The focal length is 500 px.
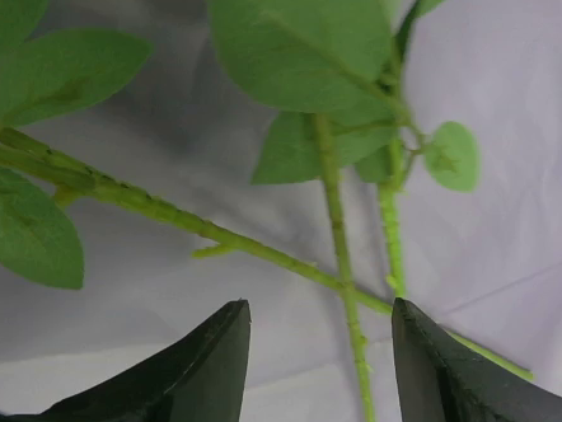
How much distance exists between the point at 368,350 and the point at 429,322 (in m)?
0.125

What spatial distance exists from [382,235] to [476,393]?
0.453 feet

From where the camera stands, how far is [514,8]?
0.665 ft

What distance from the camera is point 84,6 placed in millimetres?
125

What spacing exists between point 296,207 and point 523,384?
4.38 inches

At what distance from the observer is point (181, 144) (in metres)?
0.150

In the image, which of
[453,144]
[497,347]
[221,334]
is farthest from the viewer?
[497,347]

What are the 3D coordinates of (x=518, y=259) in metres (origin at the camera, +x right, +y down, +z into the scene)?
(0.139, 0.029, 0.281)

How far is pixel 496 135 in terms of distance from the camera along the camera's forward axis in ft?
0.745

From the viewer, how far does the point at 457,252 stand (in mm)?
245

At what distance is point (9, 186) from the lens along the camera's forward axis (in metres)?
0.122

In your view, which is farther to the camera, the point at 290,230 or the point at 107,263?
the point at 290,230

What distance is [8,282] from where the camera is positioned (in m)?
0.138

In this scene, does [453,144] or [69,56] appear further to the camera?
[453,144]

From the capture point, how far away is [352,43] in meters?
0.123

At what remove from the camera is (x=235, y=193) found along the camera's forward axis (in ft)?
0.544

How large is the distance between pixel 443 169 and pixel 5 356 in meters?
0.150

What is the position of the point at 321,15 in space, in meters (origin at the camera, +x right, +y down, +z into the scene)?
(0.010, -0.045, 0.118)

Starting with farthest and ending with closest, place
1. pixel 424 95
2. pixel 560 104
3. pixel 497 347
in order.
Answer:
pixel 497 347 > pixel 560 104 > pixel 424 95

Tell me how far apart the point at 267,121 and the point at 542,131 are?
0.159 metres

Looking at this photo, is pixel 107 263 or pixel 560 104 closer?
pixel 107 263

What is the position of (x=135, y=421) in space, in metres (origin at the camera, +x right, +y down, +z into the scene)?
(-0.018, 0.027, 0.062)

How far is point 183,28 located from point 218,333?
82 millimetres
